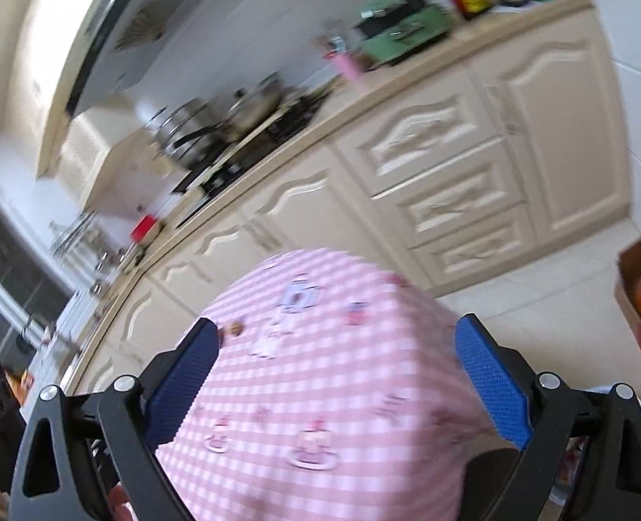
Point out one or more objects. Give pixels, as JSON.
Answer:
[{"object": "cardboard box", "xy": [633, 275]}]

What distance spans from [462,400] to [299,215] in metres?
0.786

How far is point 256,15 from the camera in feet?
3.118

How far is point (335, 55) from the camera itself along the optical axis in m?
0.924

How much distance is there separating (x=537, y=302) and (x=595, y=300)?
0.209 m

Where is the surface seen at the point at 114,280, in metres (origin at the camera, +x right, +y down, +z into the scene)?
(-1.392, 0.162, 1.730)

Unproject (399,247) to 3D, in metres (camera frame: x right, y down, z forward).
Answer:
(0.252, -0.041, 0.957)

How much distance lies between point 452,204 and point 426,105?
11.80 inches

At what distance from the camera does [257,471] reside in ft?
0.803

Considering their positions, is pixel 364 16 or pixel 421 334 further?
pixel 364 16

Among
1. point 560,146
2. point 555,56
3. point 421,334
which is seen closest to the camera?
point 421,334

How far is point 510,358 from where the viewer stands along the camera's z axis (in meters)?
0.079

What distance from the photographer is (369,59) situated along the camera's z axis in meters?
0.961

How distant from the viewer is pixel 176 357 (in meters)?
0.088

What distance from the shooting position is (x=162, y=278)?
141.4 cm

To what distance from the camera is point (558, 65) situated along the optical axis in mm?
447

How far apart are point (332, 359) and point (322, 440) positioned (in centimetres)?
8.4

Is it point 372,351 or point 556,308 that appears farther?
point 556,308
